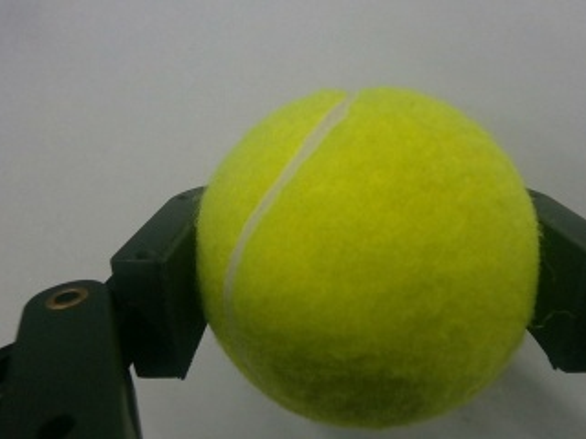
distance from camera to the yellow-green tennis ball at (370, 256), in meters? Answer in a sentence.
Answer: The camera sees the yellow-green tennis ball at (370, 256) at a depth of 0.063 meters.
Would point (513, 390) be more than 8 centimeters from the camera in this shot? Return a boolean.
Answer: true
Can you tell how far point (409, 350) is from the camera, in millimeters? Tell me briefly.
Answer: Point (409, 350) is at a depth of 64 millimeters.
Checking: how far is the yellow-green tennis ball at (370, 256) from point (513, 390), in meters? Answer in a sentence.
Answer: A straight line from the yellow-green tennis ball at (370, 256) to point (513, 390) would be 0.086 meters long.
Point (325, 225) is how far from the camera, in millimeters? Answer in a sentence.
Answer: From the viewpoint of this photo, point (325, 225) is 64 millimeters away.
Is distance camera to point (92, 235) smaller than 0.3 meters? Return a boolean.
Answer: true
